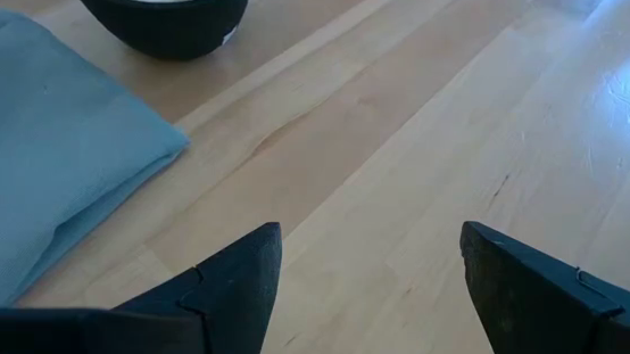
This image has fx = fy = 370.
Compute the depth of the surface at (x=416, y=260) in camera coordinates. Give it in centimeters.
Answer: It's 21.5 centimeters away.
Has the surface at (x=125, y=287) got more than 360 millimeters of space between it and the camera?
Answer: no
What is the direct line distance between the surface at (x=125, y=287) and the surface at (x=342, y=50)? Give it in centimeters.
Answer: They're about 21.0 centimeters apart.
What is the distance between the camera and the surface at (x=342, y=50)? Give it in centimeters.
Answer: Estimated at 27.7 centimeters.
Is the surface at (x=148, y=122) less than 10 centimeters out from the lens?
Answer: no
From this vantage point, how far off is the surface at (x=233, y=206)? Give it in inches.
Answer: The surface at (x=233, y=206) sits about 8.3 inches away.
